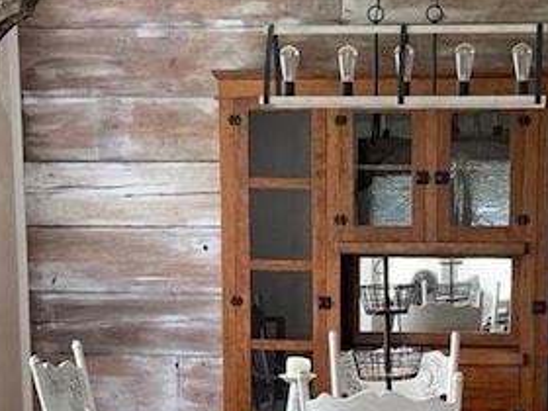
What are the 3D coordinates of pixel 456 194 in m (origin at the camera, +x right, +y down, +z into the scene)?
(0.73, -0.04, 4.44)

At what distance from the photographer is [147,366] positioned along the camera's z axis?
4.95 meters

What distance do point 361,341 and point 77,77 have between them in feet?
5.47

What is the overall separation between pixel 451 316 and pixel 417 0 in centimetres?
131

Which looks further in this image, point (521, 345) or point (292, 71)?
point (521, 345)

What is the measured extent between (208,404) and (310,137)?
1.27m

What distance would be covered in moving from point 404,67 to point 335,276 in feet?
4.28

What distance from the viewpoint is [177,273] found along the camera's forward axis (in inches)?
194

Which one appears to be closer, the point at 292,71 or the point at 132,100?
the point at 292,71

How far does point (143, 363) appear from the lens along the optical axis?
495 centimetres

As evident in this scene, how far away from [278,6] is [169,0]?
0.46m

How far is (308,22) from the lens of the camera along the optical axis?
4768 millimetres

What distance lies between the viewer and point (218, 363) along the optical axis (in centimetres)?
489

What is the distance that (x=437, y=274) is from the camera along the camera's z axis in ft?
14.9

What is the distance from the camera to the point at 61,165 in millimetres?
5023

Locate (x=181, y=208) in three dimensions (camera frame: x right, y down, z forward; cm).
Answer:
(-40, 2, 491)

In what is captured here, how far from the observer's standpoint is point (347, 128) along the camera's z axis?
176 inches

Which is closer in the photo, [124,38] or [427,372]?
[427,372]

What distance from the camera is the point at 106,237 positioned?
4.99 m

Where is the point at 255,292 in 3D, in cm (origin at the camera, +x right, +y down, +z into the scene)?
(-7, 35, 458)

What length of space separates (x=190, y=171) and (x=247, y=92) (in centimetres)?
54
